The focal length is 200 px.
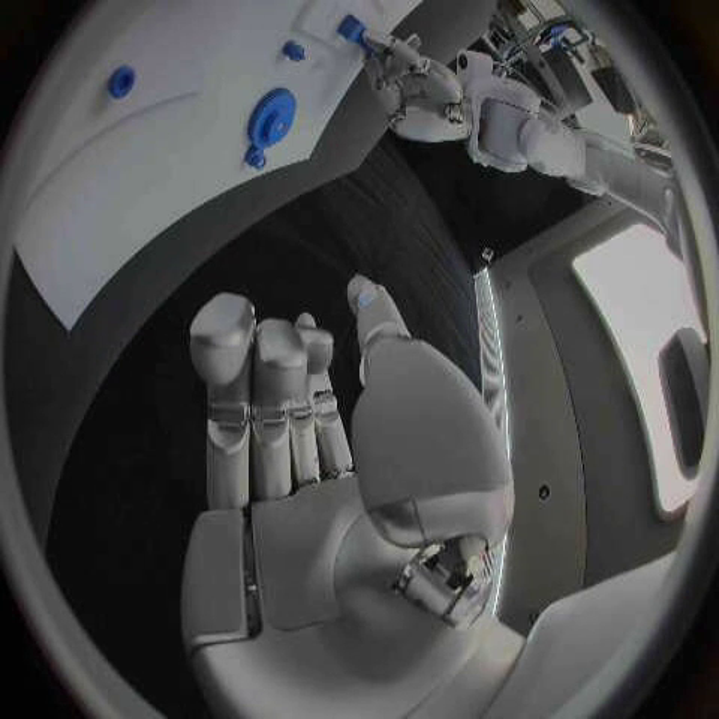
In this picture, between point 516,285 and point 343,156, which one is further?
point 516,285

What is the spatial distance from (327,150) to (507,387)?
85.71 inches

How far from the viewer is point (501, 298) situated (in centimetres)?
222.4

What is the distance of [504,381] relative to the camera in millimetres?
1743

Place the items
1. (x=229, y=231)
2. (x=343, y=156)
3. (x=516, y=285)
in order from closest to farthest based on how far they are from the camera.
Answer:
(x=229, y=231) < (x=343, y=156) < (x=516, y=285)

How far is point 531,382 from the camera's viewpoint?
1.447 m

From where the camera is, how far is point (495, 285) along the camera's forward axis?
7.959 ft

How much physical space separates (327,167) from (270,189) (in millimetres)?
207

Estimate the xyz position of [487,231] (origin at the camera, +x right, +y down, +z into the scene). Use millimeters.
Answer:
(1995, -1508, 2390)

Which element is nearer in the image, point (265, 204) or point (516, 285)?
point (265, 204)

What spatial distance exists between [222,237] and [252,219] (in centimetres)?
7.3

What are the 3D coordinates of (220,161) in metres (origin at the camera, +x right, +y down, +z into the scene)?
(-0.132, -0.156, 0.137)

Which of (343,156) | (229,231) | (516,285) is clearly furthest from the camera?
(516,285)

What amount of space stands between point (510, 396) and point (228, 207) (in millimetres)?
2253

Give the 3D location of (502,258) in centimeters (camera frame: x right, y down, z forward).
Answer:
(230.0, -123.0, 247.1)

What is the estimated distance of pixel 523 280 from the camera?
194.0 cm

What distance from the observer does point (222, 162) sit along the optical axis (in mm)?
141

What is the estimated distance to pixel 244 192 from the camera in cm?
22.6

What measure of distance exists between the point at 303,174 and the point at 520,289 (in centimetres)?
272.7

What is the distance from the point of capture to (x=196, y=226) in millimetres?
182

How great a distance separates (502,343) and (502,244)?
1.458m

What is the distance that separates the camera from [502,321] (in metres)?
2.070
